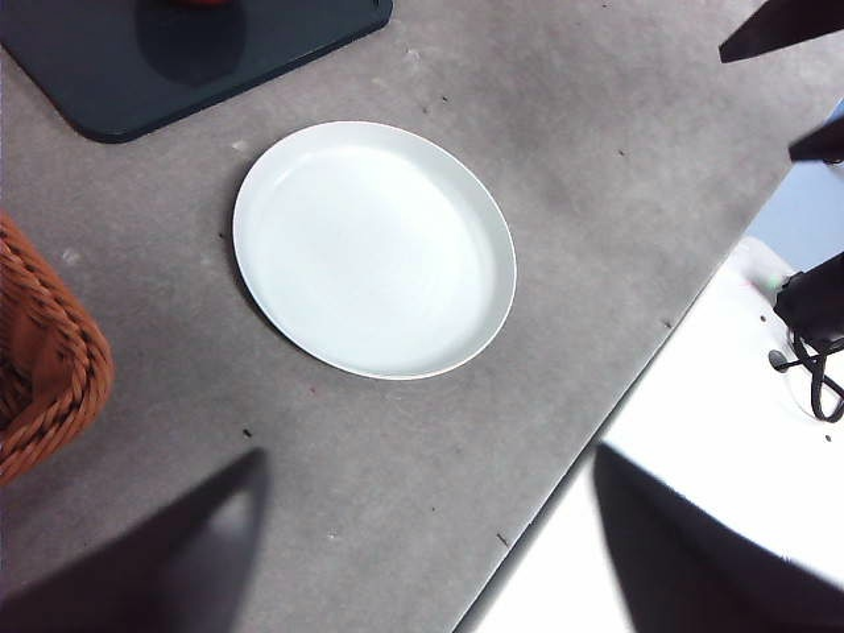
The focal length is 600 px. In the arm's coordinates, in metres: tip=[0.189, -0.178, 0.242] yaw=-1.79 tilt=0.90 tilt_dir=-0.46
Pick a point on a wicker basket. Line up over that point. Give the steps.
Wicker basket: at (57, 368)
Spot straight below the gripper: (309, 576)
Offset right in the image ≈ -0.122 m
Offset up in the image ≈ 0.072 m
Image right, in the arm's axes = (cos(yaw), sin(yaw)) = (cos(-1.79), sin(-1.79)) = (-0.217, -0.976)
Image up, in the arm's axes = (-sin(yaw), cos(yaw)) = (0.976, -0.217)
Move = offset right × image right + offset up × image up = -0.122 × (-0.217, -0.976) + 0.072 × (0.976, -0.217) = (0.097, 0.103) m
New position = tip + move = (0.189, -0.178) + (0.097, 0.103) = (0.286, -0.075) m
Length of the move = √(0.097² + 0.103²) = 0.141 m
Already lined up (within 0.02 m)? 0.141 ≥ 0.02, so no
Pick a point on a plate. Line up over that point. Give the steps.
Plate: at (373, 244)
Spot straight below the gripper: (309, 576)
Offset right in the image ≈ 0.021 m
Offset up in the image ≈ 0.201 m
Image right, in the arm's axes = (cos(yaw), sin(yaw)) = (cos(-1.79), sin(-1.79)) = (-0.217, -0.976)
Image up, in the arm's axes = (-sin(yaw), cos(yaw)) = (0.976, -0.217)
Move = offset right × image right + offset up × image up = 0.021 × (-0.217, -0.976) + 0.201 × (0.976, -0.217) = (0.192, -0.064) m
New position = tip + move = (0.189, -0.178) + (0.192, -0.064) = (0.381, -0.242) m
Length of the move = √(0.192² + (-0.064)²) = 0.202 m
Already lined up (within 0.02 m)? 0.202 ≥ 0.02, so no
